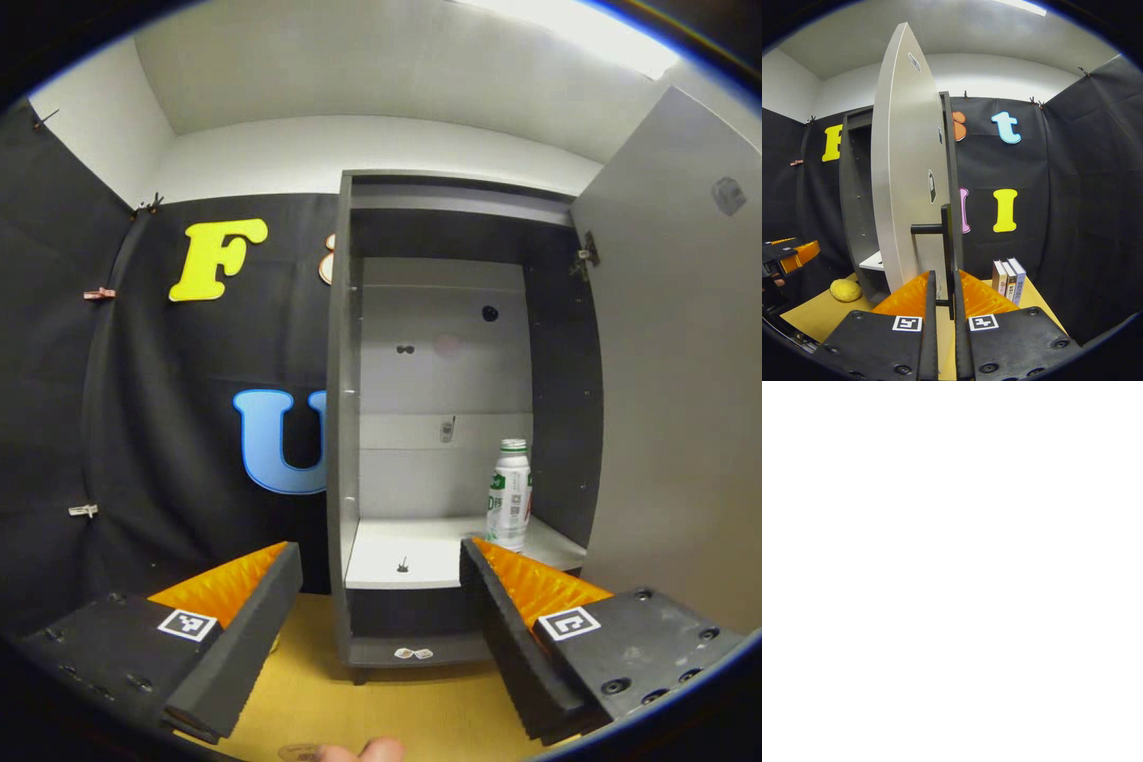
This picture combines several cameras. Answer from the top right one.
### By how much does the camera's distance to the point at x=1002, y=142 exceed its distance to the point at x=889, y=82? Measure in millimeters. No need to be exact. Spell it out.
nine hundred forty-one millimetres

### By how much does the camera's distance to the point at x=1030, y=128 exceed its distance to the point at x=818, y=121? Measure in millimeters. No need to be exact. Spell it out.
two hundred ninety-five millimetres

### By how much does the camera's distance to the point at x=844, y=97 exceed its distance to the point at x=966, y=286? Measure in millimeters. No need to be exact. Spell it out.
seven hundred thirty-two millimetres

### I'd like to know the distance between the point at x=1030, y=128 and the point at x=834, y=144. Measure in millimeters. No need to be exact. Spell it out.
one thousand three hundred forty-three millimetres

